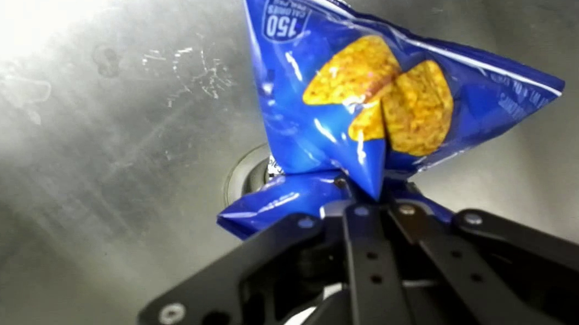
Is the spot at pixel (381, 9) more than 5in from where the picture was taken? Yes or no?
yes

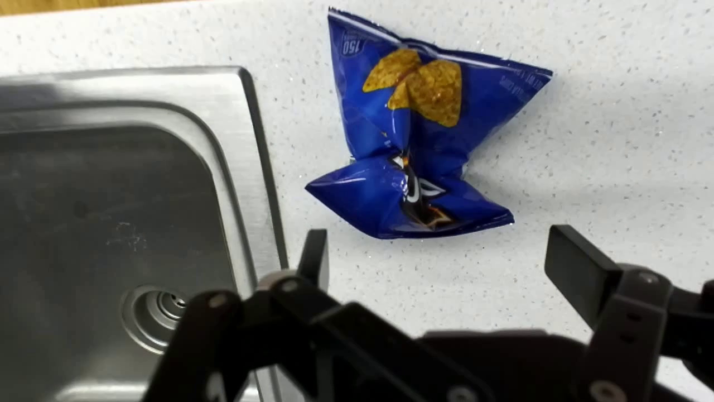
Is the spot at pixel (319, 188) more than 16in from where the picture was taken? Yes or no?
no

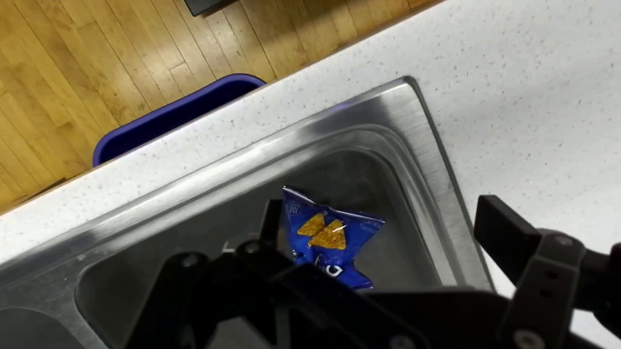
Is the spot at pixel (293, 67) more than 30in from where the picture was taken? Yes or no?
yes

